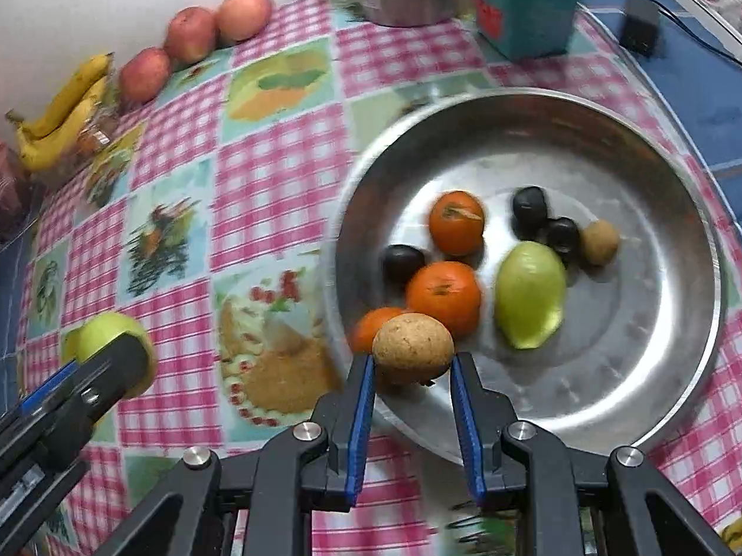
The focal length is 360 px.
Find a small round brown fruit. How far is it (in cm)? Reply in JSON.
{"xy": [414, 348], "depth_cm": 11.0}
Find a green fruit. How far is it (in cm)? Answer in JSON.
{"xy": [530, 295], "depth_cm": 16.2}
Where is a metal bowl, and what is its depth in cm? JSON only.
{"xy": [688, 349], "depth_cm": 15.0}
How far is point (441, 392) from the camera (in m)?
0.185
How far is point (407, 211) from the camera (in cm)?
22.3
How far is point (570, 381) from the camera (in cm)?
17.6
